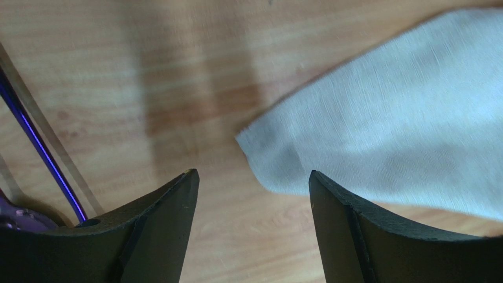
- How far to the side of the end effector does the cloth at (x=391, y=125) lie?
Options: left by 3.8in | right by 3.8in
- right by 3.8in
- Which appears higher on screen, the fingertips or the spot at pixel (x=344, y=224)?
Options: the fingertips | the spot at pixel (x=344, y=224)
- the fingertips
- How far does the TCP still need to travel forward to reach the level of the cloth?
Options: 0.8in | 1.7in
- 1.7in
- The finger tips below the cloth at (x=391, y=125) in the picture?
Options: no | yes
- yes
